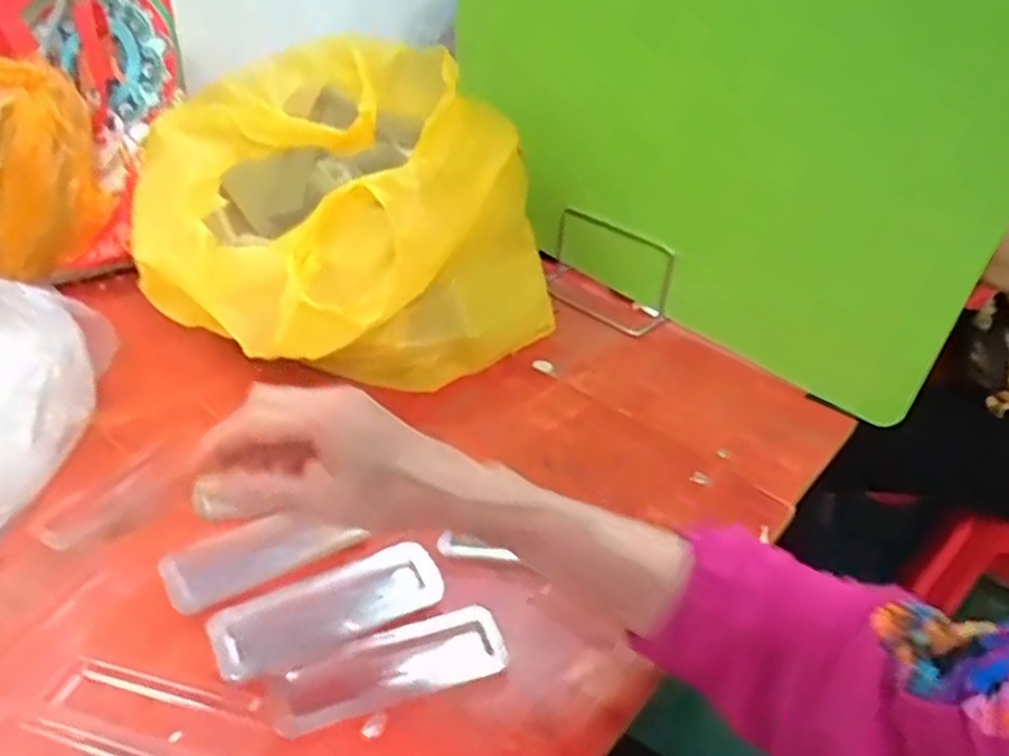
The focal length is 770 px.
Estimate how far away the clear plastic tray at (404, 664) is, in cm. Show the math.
Edge pixels: (271, 710), (502, 636)
Real size ~ 14.5 cm
Size in pixels = sqrt((502 - 271)**2 + (710 - 636)**2) = 243 px
Distance = focal length * real size / size in pixels = 770 * 14.5 / 243 = 45.9 cm
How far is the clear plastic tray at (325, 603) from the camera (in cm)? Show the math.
Edge pixels: (214, 657), (440, 571)
Real size ~ 15.1 cm
Size in pixels = sqrt((440 - 214)**2 + (657 - 571)**2) = 242 px
Distance = focal length * real size / size in pixels = 770 * 15.1 / 242 = 48.0 cm
